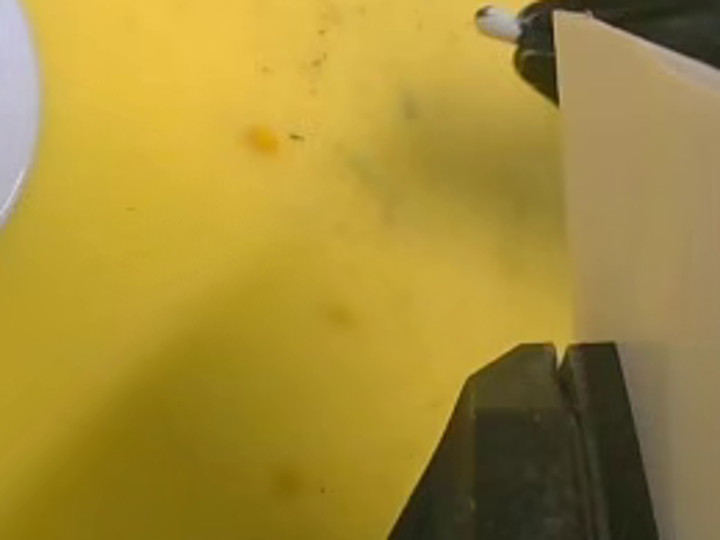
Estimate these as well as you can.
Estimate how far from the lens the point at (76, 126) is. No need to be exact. The depth is 6 in.
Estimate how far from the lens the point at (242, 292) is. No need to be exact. The depth is 6 in.
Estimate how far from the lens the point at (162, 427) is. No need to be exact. The depth is 5 in.
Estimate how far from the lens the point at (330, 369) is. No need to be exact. The depth is 6 in.
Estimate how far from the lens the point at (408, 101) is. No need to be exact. The depth is 8 in.
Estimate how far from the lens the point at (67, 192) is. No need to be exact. The depth is 6 in.
